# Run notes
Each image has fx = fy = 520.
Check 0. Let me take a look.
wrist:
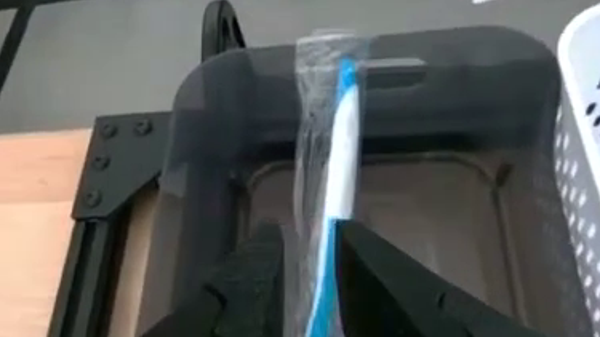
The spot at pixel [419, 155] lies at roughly 258 mm from the camera.
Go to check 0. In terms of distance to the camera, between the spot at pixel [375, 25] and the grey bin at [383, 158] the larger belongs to the spot at pixel [375, 25].
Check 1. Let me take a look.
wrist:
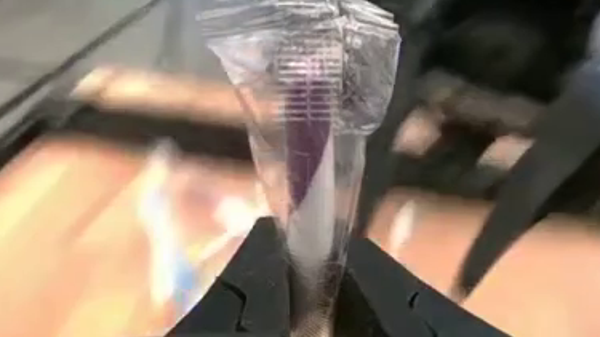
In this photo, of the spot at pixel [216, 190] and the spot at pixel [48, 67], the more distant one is the spot at pixel [48, 67].
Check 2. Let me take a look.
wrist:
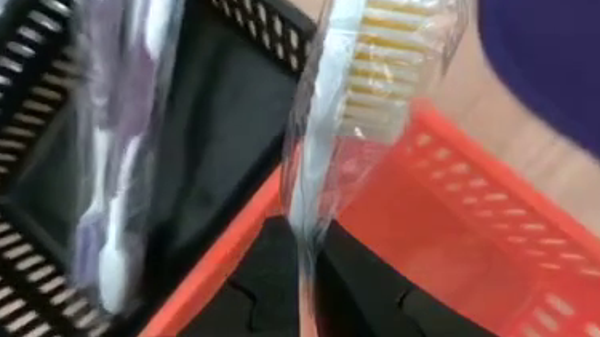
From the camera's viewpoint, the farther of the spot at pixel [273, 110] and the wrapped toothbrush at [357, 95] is the spot at pixel [273, 110].
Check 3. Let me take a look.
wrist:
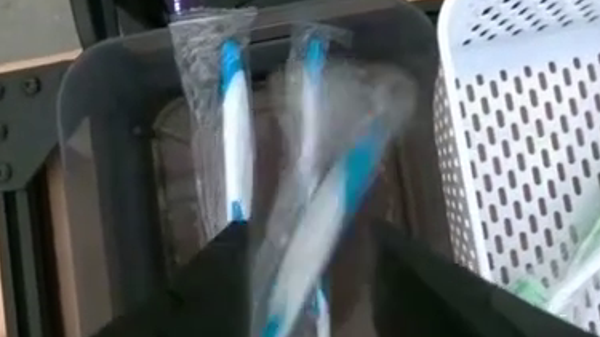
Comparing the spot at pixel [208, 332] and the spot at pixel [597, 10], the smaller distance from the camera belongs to the spot at pixel [208, 332].
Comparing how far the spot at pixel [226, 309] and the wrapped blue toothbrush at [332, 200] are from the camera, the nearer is the spot at pixel [226, 309].
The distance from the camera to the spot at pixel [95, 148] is 245 mm.
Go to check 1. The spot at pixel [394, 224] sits 490 mm from the camera.
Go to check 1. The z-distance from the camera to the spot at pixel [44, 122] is 552 mm.
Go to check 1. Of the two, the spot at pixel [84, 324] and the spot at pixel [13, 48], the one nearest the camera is the spot at pixel [84, 324].
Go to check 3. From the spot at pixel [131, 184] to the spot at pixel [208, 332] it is 192 mm.
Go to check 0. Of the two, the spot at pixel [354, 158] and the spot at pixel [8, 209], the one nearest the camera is the spot at pixel [354, 158].
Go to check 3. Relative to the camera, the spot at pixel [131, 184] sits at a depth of 241 mm.
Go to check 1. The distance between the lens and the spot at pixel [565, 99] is 174 mm.
